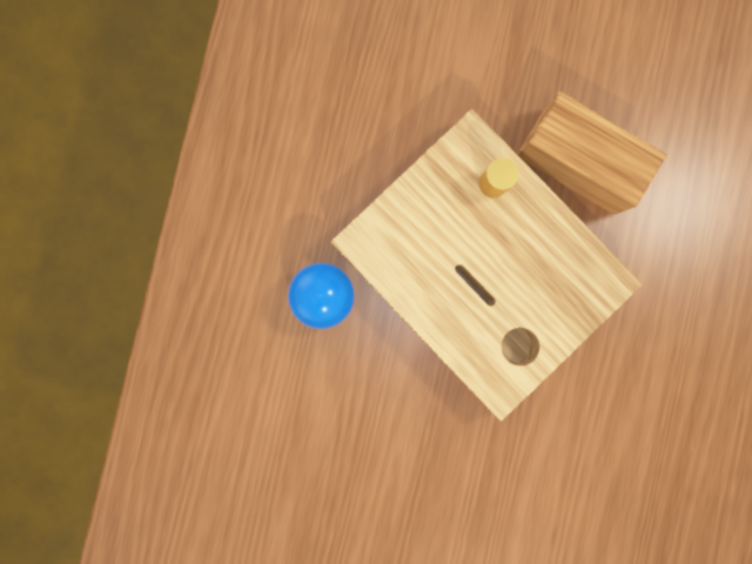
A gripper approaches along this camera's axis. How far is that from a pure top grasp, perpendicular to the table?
2°

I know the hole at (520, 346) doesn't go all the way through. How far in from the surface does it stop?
2.1 cm

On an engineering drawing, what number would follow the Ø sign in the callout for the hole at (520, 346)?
2.5 cm

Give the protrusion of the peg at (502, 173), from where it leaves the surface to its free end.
2.7 cm

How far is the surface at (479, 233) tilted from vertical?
90°

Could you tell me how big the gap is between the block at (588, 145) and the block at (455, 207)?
0.9 cm

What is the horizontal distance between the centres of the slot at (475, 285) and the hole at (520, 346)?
4.8 cm

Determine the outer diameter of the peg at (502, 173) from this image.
1.9 cm

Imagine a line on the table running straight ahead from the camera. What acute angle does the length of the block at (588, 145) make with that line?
57°

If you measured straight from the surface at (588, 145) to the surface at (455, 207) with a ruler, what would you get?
9.2 cm

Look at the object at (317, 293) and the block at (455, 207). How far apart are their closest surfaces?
0.7 cm

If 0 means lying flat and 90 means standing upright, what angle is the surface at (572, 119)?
0°

